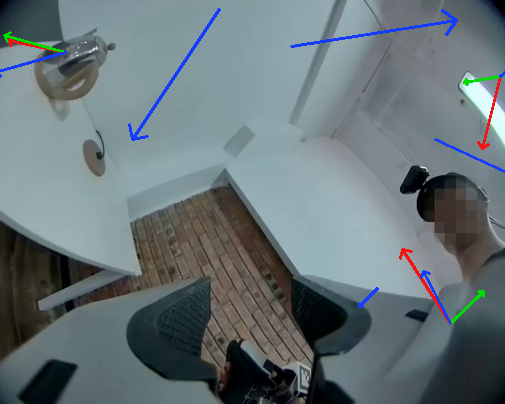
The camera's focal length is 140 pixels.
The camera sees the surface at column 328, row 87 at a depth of 92 cm.
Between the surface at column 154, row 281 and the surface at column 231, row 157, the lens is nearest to the surface at column 154, row 281.
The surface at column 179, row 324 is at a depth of 5 cm.
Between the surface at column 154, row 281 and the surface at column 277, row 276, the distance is 70 cm.
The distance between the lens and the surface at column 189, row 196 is 94 cm.
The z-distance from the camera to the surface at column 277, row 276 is 77 cm.
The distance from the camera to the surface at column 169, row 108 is 58 cm.
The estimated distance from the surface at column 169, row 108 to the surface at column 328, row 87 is 123 cm.
